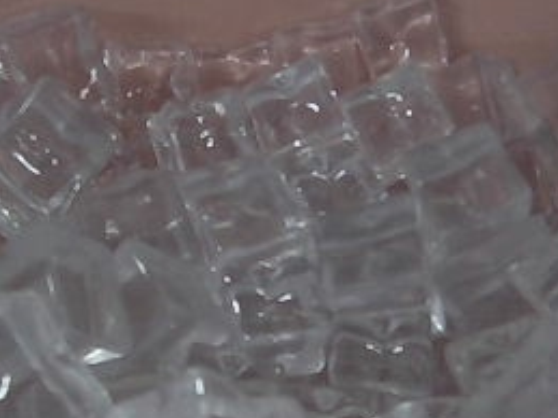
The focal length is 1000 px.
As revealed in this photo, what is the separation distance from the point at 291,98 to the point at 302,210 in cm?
2.8

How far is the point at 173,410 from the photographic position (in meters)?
0.138

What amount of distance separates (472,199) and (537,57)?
4.5 centimetres

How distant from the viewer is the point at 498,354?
17.1 cm

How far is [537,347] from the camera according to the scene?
158 mm

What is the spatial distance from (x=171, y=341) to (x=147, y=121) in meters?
0.058

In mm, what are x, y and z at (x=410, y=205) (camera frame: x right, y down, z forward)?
(26, -1, 200)

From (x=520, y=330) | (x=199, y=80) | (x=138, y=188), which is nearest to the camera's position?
(x=520, y=330)

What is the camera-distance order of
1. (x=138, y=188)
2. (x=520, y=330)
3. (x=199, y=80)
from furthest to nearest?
(x=199, y=80), (x=138, y=188), (x=520, y=330)

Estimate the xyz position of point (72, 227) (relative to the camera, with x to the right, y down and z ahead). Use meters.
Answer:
(-0.039, 0.003, 0.189)

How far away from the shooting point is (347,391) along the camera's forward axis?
0.600 ft

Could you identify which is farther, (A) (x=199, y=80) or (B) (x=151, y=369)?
(A) (x=199, y=80)

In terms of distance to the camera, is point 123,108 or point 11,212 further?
point 123,108

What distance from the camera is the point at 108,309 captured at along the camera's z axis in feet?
0.557

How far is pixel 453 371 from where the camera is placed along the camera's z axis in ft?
0.580

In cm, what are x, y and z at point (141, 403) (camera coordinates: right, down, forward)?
(-2.0, 2.8, 14.0)

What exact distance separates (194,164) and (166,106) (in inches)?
0.75

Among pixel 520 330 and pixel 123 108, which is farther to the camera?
pixel 123 108

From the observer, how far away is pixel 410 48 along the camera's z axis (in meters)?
0.228

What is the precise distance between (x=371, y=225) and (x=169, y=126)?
0.157ft

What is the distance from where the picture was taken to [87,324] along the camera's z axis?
16.5cm

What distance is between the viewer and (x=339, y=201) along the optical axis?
0.203 meters

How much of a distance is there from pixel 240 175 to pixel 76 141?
34 millimetres
